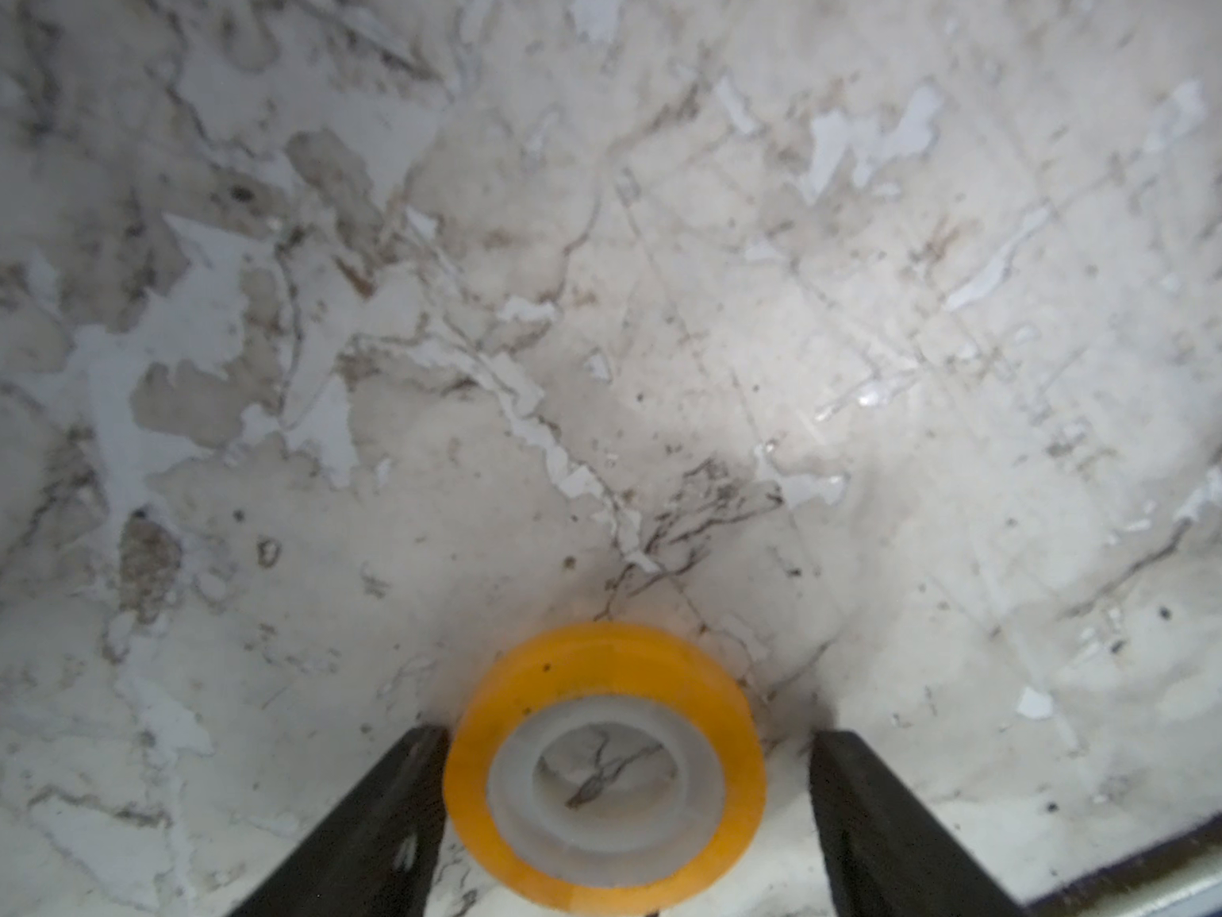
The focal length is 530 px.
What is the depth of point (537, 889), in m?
0.093
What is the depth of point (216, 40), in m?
0.064
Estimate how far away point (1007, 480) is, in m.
0.083
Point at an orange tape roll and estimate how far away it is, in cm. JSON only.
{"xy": [586, 848], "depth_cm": 9.3}
